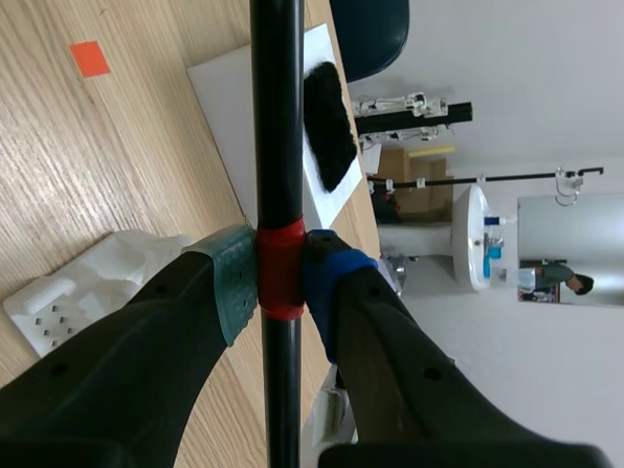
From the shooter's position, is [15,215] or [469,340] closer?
[15,215]

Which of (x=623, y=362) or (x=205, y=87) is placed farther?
(x=623, y=362)

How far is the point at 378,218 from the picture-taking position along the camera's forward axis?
2.60m

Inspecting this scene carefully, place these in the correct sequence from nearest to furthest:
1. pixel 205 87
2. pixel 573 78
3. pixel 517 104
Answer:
pixel 205 87, pixel 573 78, pixel 517 104

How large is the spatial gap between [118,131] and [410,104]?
165.5cm

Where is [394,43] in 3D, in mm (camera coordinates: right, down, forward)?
(129, -300, 637)

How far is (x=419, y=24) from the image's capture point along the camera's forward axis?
151.9 cm

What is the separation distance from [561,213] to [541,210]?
0.335 ft

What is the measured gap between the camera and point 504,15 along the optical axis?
1418 mm

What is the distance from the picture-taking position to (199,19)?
13.08 inches

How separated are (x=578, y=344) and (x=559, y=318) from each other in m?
0.16

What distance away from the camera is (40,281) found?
0.718 feet

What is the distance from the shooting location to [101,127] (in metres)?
0.26

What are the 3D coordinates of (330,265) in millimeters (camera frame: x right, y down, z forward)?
(4, 8, 100)

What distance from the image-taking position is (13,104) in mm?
213

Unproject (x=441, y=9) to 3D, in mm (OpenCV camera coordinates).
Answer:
(463, -802, 1440)

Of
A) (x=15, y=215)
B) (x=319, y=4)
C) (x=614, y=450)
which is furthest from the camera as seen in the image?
(x=614, y=450)

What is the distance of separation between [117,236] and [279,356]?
0.18m

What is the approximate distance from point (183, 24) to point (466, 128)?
208.5cm

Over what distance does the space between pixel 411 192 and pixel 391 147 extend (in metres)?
0.33

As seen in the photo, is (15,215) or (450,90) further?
(450,90)

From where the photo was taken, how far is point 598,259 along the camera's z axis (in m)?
2.19

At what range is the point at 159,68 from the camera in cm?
29.8
